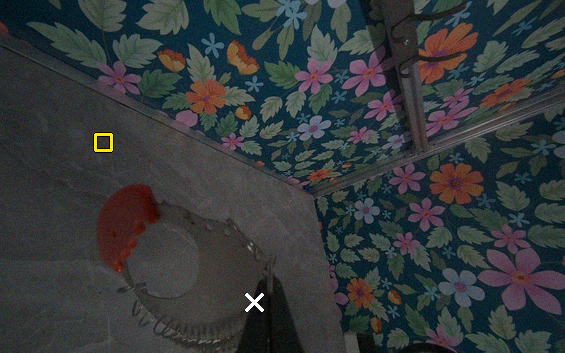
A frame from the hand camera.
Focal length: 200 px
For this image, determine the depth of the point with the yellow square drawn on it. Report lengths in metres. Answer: 0.284
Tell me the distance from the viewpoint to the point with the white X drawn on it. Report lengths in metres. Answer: 0.078
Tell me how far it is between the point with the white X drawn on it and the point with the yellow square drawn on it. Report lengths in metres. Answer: 0.325
